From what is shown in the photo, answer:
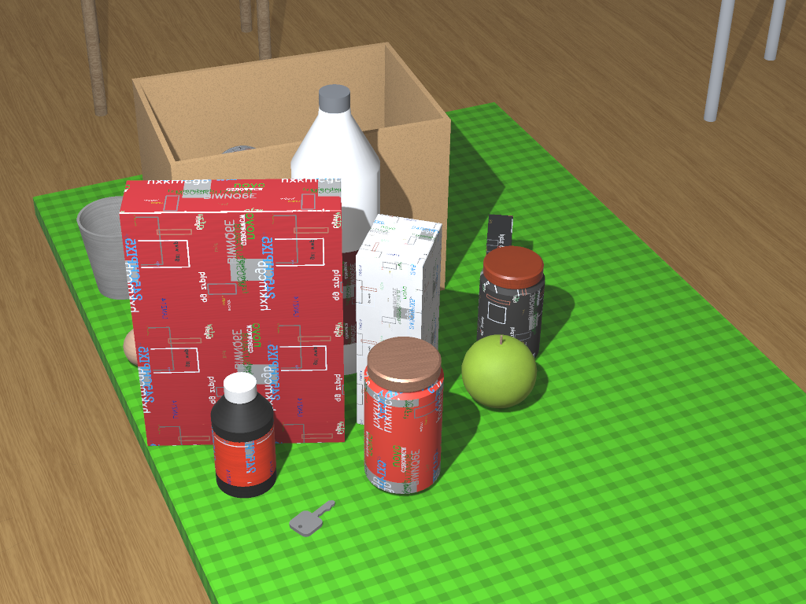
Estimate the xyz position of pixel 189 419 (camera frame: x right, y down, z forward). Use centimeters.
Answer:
(-20.8, 11.5, 138.0)

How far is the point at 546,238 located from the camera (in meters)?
1.71

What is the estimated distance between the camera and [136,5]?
3702 millimetres

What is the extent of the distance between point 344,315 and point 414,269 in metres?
0.17

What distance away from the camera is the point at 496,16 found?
367.6cm

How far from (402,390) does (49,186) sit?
1.87 m

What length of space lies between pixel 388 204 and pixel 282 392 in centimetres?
27.2

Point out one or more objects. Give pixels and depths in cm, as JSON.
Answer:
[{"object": "jar", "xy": [403, 414], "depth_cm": 128.2}]

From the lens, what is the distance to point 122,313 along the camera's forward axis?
1.58 metres

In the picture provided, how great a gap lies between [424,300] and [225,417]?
0.707 ft

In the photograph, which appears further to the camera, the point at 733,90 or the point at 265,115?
the point at 733,90

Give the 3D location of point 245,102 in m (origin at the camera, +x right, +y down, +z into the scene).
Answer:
(-0.180, -0.229, 1.621)

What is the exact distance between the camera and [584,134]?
10.404ft

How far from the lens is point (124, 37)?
354.7cm

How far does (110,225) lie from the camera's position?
1.61 meters

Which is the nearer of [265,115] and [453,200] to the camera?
[265,115]

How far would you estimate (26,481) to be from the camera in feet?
7.31

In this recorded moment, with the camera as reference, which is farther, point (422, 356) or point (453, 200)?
point (453, 200)
